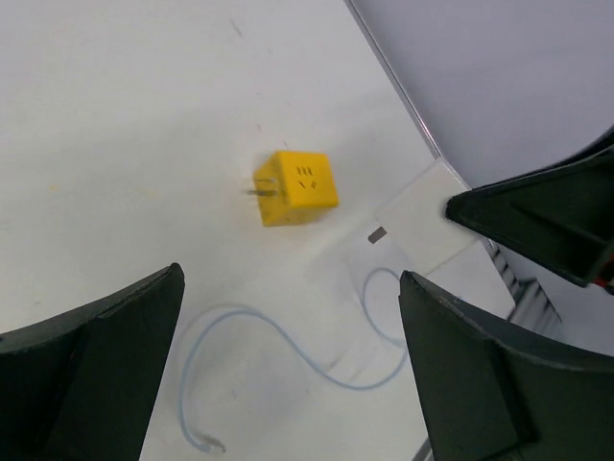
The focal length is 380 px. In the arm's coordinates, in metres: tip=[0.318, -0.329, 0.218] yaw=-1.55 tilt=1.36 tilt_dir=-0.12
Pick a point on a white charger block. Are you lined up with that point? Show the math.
White charger block: at (413, 218)
Spot straight below the gripper: (163, 341)
Error right in the image ≈ 0.098 m
Error up in the image ≈ 0.063 m
Image right, in the arm's axes = (cos(yaw), sin(yaw)) = (cos(-1.55), sin(-1.55)) = (0.021, -1.000)
Image up, in the arm's axes = (-sin(yaw), cos(yaw)) = (1.000, 0.021)
Move = error right × image right + error up × image up = 0.098 × (0.021, -1.000) + 0.063 × (1.000, 0.021) = (0.065, -0.097) m
Goal = tip + move = (0.318, -0.329) + (0.065, -0.097) = (0.383, -0.426) m
Length of the move = √(0.065² + (-0.097)²) = 0.117 m
Lined up (within 0.02 m)? 0.117 ≥ 0.02, so no
